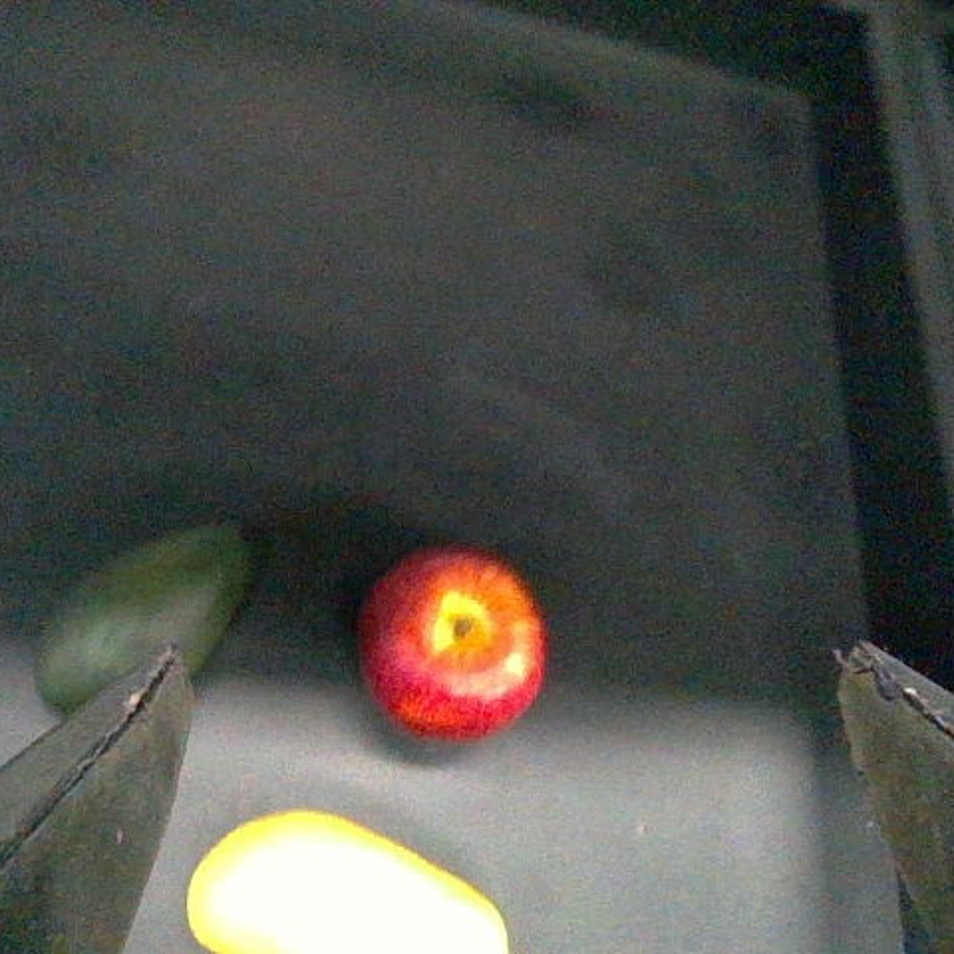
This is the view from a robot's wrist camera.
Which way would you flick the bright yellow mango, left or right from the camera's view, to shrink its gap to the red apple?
Right
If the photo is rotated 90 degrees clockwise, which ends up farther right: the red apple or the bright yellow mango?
The red apple
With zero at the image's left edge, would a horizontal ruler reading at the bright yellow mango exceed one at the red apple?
No
